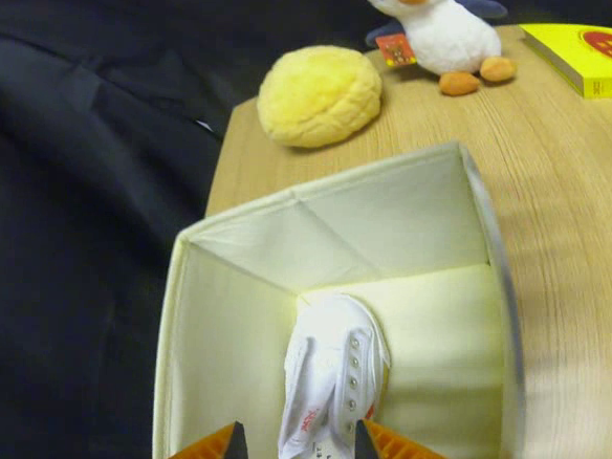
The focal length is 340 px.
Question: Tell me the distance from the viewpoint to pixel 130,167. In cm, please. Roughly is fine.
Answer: 79

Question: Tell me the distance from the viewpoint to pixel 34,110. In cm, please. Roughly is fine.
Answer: 58

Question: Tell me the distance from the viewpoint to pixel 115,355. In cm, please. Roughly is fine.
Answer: 67

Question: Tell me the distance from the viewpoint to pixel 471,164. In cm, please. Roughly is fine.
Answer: 14

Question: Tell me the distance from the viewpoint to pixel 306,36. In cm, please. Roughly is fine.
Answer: 63

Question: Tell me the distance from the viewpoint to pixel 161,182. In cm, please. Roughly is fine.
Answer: 85

